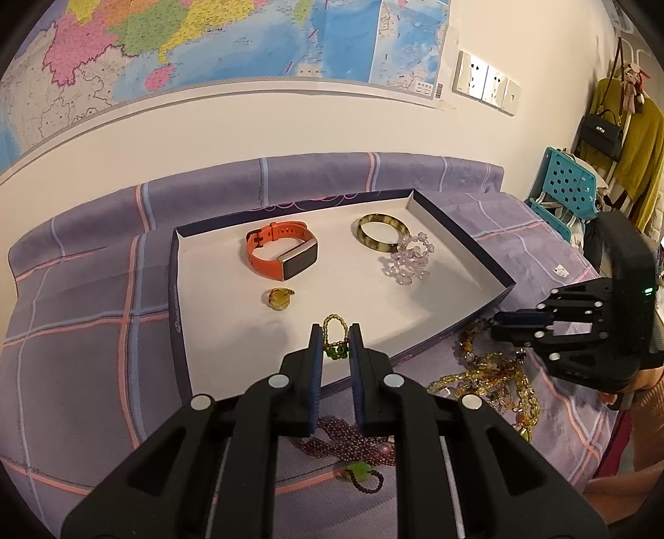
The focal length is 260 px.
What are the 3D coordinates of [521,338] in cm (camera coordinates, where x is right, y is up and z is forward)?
(15.9, -5.9, 16.7)

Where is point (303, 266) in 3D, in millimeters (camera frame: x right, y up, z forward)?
(-27, 1, 228)

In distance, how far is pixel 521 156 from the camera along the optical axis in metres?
0.55

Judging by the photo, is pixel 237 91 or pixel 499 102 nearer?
pixel 237 91

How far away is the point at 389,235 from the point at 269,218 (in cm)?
13.5

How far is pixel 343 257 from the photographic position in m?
0.25

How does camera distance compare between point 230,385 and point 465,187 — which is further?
point 465,187

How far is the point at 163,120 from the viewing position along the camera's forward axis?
21.8 centimetres

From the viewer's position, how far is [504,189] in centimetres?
61.1

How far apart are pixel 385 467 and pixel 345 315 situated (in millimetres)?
123

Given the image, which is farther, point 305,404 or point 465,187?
point 465,187

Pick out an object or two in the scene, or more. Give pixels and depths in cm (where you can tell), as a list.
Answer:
- checked bedcover (83, 352)
- wall map (207, 37)
- shallow box (504, 286): 22.4 cm

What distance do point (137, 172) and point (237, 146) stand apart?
5.55 inches

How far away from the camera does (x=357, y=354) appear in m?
0.10

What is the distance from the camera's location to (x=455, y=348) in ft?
0.63

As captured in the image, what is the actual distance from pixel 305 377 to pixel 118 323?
0.19m

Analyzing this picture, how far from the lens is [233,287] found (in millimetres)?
208

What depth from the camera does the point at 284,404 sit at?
7.3 cm
